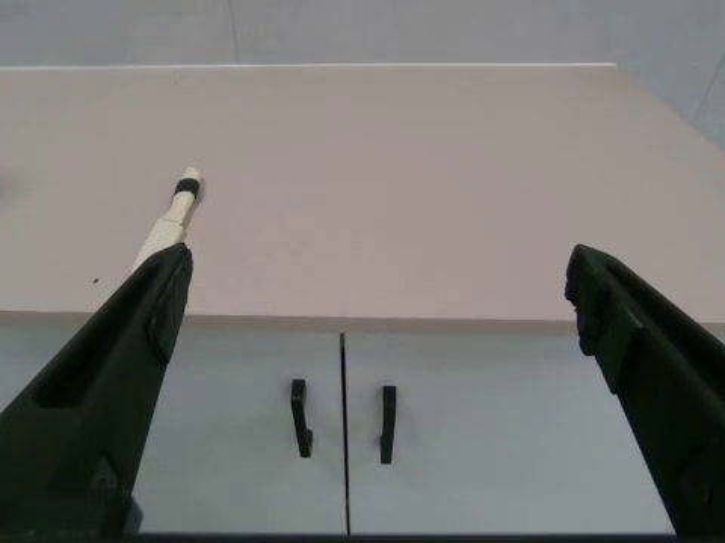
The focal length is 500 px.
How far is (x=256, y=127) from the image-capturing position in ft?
1.934

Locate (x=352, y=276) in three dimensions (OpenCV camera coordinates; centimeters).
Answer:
(-0.8, 0.5, 39.0)

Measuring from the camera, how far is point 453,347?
38.5cm

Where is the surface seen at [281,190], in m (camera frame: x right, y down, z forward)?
(-0.079, -0.079, 0.479)

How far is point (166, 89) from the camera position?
2.251 feet

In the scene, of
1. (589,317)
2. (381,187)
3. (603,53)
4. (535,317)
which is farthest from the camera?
(603,53)

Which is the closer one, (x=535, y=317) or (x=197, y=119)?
(x=535, y=317)

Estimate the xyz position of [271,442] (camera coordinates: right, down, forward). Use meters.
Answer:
(-0.093, 0.175, 0.496)

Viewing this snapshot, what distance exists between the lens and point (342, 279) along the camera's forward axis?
38.7 centimetres

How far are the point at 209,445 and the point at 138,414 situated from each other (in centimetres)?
46.0

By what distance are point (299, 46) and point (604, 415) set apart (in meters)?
0.666

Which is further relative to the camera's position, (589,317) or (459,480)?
(459,480)

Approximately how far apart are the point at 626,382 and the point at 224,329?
1.031 ft

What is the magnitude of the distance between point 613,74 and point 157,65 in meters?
0.709

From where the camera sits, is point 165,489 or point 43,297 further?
point 165,489

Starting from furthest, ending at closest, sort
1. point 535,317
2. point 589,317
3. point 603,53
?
1. point 603,53
2. point 535,317
3. point 589,317

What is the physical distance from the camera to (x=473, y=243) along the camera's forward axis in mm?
425

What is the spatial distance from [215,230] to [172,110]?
0.941ft

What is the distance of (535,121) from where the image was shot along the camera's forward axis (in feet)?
1.991

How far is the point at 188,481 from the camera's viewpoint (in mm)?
568

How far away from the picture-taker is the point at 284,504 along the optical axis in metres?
0.598

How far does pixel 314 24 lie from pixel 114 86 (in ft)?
1.029

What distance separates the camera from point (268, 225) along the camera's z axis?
43.7 cm
